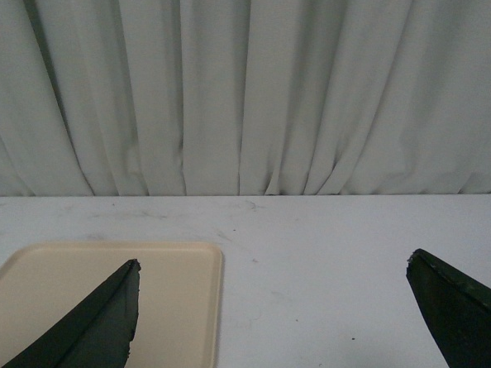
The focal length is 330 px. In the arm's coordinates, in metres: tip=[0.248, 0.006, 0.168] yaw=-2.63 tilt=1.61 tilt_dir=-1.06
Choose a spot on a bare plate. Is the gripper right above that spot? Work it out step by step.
Bare plate: at (46, 278)
Spot straight below the gripper: below the image
Gap right in the image ~ -0.268 m
Gap up in the image ~ 0.257 m
Image right, in the arm's axes = (cos(yaw), sin(yaw)) = (cos(-2.63), sin(-2.63)) = (-0.872, -0.490)
Image up, in the arm's axes = (-sin(yaw), cos(yaw)) = (0.490, -0.872)
Move = gap right * image right + gap up * image up = -0.268 * (-0.872, -0.490) + 0.257 * (0.490, -0.872) = (0.360, -0.093) m
New position = tip + move = (0.248, 0.006) + (0.360, -0.093) = (0.608, -0.087) m
Distance to move = sqrt(0.360**2 + (-0.093)**2) = 0.372 m
Lined up (within 0.02 m)? 0.372 >= 0.02, so no
